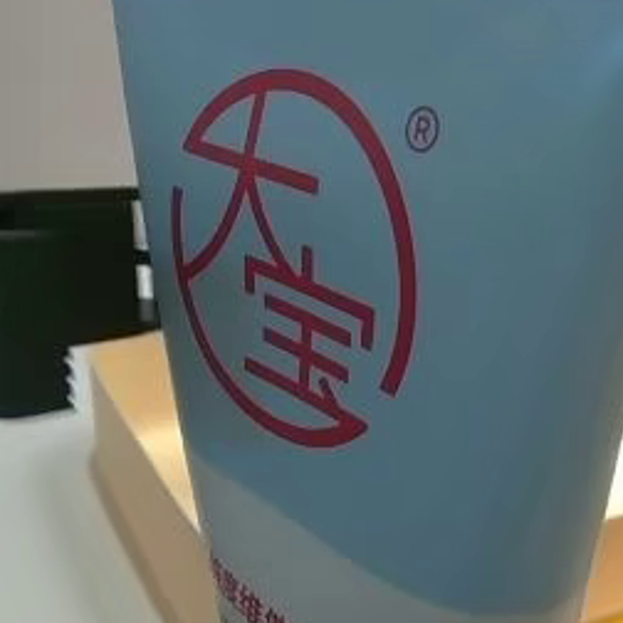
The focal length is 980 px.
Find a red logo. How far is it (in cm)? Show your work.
Pixel: (288, 384)
Opposite edges: (292, 70), (292, 441)
Apparent size = 441 - 70 = 371 px
True size ≈ 3.5 cm
Distance = focal length × true size / apparent size = 980 × 3.5 / 371 = 9.2 cm
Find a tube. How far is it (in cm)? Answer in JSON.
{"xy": [419, 67], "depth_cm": 7.3}
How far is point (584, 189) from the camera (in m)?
0.073
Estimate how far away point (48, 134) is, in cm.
72.4
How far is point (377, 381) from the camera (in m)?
0.088
